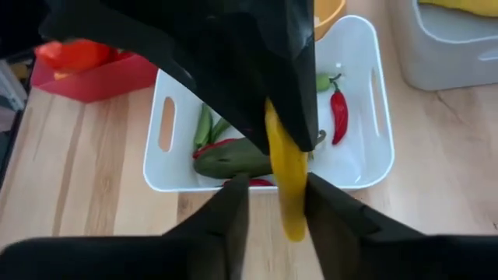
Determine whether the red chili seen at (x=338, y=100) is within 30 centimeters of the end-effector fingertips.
yes
